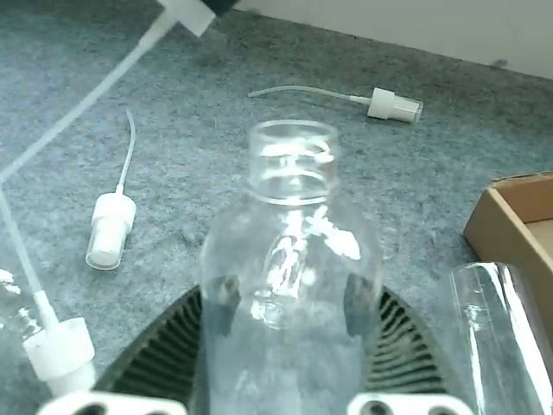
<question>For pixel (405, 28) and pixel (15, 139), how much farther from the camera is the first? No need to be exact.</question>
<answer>11 centimetres</answer>
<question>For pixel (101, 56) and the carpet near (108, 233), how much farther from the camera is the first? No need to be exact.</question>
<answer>16 centimetres</answer>
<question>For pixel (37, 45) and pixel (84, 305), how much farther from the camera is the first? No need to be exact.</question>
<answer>18 centimetres</answer>
